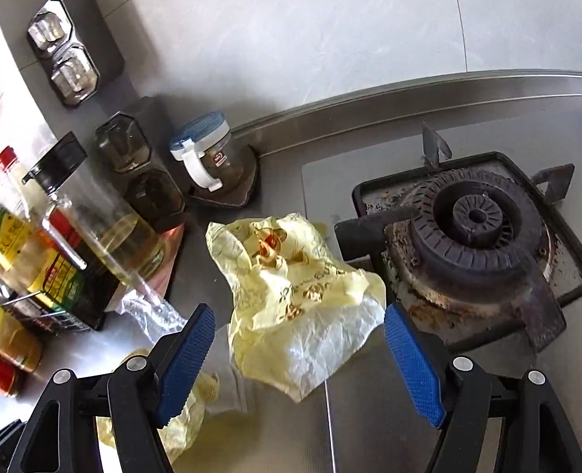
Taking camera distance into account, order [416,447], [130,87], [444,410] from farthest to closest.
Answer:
[130,87] > [416,447] > [444,410]

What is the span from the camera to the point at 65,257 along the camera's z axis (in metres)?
0.27

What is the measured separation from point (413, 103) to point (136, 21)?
0.44m

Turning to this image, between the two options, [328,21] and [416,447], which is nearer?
[416,447]

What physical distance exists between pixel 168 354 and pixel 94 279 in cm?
32.6

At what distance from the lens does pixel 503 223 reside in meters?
0.18

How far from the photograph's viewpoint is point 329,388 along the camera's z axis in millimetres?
165

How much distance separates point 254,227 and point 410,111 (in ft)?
1.07

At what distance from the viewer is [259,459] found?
0.491 ft

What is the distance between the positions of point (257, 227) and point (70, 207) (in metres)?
0.20

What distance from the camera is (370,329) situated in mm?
168

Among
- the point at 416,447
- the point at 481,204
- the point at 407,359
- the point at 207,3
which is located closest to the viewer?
the point at 407,359

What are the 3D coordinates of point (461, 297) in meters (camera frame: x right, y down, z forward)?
(0.121, 0.043, 0.171)

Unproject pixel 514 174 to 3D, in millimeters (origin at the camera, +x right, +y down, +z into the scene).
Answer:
(237, -67, 225)

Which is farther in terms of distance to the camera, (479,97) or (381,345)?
(479,97)

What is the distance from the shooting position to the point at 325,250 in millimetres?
197

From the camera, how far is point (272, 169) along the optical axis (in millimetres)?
397

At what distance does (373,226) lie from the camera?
19.9 centimetres

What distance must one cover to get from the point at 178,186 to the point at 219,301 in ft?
0.65

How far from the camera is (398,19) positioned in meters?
0.30

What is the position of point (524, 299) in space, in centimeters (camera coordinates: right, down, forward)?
(16.0, 4.4, 14.0)

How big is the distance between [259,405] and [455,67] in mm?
523

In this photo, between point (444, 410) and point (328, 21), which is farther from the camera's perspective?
point (328, 21)
